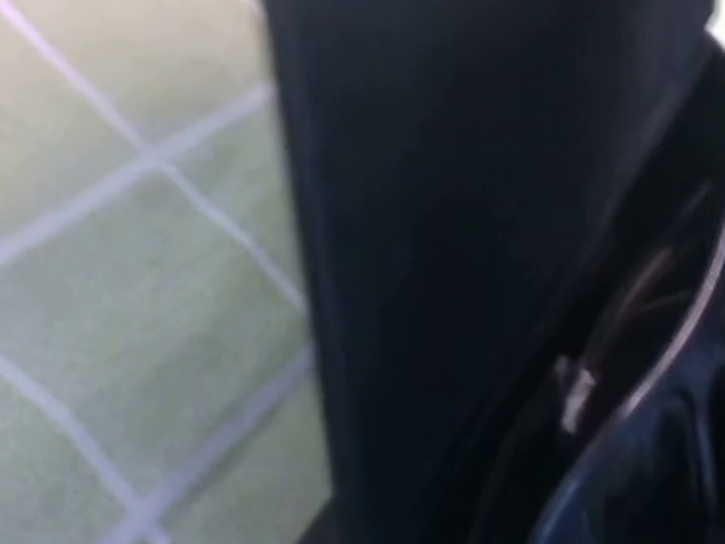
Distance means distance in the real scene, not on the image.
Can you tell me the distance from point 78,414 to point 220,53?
0.082 meters

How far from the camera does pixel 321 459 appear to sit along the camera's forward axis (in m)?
0.173

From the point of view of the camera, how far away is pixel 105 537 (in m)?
0.147

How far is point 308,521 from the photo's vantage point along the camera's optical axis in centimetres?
16.6

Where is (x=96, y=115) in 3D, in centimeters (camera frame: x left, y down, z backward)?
(4.2, -2.4, -18.6)

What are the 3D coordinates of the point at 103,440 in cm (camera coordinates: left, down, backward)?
(3.4, 2.2, -15.4)

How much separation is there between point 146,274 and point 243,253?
1.9 centimetres

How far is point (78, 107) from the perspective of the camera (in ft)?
0.605

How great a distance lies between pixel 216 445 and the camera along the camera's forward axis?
0.164 metres

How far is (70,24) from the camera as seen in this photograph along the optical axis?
0.194m

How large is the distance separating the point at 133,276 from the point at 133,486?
0.033 meters

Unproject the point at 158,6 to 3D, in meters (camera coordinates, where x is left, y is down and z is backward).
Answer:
(0.035, -0.046, -0.208)

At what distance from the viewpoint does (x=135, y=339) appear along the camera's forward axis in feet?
0.543

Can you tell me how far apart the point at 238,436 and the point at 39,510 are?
33 millimetres

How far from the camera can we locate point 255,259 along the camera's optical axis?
7.35 inches

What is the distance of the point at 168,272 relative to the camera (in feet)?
0.575
